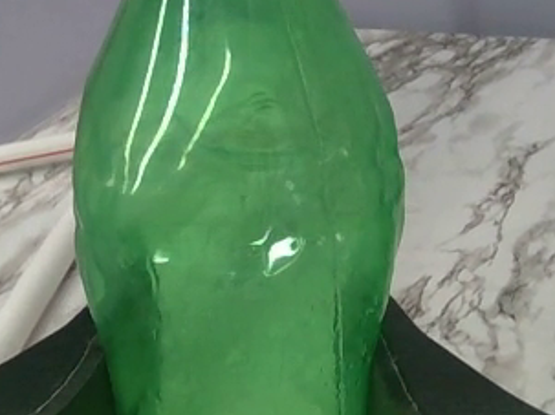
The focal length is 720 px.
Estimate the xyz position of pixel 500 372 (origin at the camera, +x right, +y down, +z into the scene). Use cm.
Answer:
(10.9, 8.1, 35.0)

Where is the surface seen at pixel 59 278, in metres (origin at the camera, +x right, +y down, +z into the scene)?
(-0.152, 0.050, 0.504)

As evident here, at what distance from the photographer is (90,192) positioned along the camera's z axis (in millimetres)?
99

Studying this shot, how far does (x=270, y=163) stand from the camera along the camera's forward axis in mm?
93

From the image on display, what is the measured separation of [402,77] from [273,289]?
555mm

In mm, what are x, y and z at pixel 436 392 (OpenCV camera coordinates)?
(19, 22, 87)

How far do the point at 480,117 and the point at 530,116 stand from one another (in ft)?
0.118

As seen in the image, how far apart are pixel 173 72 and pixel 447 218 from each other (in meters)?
0.382

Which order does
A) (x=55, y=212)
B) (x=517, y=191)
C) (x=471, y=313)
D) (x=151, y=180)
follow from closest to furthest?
(x=151, y=180) < (x=471, y=313) < (x=517, y=191) < (x=55, y=212)

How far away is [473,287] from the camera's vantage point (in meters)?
0.400

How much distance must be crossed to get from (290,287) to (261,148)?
19 mm

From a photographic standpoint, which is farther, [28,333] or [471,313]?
[28,333]

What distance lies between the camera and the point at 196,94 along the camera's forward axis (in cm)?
9.3

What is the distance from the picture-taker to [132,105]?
0.095 m

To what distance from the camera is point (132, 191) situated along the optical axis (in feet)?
0.307

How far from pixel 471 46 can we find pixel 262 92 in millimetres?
584

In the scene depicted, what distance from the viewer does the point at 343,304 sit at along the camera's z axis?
9.9 centimetres

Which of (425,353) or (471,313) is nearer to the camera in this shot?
(425,353)

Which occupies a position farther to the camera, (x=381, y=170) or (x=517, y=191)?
(x=517, y=191)

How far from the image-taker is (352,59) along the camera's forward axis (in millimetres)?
102

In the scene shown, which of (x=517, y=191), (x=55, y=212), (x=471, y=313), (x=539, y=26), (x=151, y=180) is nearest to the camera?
(x=151, y=180)

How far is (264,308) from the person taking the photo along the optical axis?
94mm

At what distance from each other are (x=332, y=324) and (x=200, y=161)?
0.028 metres
